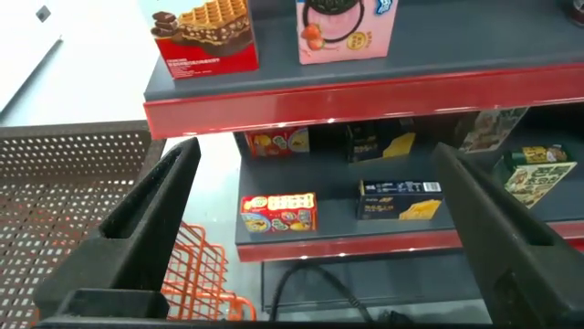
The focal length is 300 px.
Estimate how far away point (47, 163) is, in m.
0.413
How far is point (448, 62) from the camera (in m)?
0.293
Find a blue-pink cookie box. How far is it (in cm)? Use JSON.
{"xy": [345, 26], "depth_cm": 27.7}
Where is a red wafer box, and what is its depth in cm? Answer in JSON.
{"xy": [203, 34], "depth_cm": 27.9}
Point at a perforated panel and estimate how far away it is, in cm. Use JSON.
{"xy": [63, 183], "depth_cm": 43.0}
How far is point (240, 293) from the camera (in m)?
1.056
